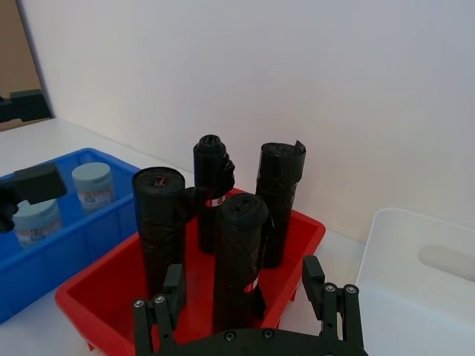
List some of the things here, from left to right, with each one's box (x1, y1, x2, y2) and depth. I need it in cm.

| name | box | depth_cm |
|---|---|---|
| blue plastic bin | [0, 148, 138, 323] | 30.1 |
| light blue jar | [13, 200, 62, 248] | 32.7 |
| red plastic tray | [56, 211, 325, 356] | 28.8 |
| light blue jar | [72, 162, 114, 214] | 38.9 |
| black garbage bag roll | [132, 167, 196, 298] | 23.9 |
| black garbage bag roll | [193, 134, 235, 254] | 32.4 |
| black garbage bag roll | [213, 194, 272, 332] | 21.0 |
| black garbage bag roll | [256, 141, 306, 268] | 30.2 |

